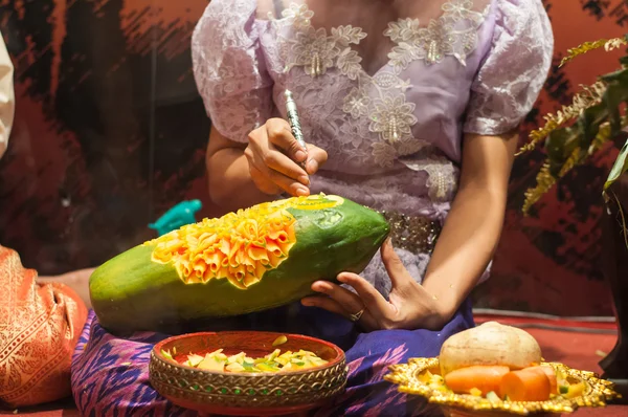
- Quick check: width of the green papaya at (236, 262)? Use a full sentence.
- The real-world width of the green papaya at (236, 262) is close to 0.4 feet.
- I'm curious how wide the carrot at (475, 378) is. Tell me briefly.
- The estimated width of the carrot at (475, 378) is 0.1 feet.
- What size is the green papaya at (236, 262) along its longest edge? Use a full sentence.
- Tip to tip, the green papaya at (236, 262) measures about 1.3 feet.
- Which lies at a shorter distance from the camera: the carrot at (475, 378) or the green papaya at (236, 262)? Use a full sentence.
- Of the carrot at (475, 378) and the green papaya at (236, 262), the shallower in depth is the carrot.
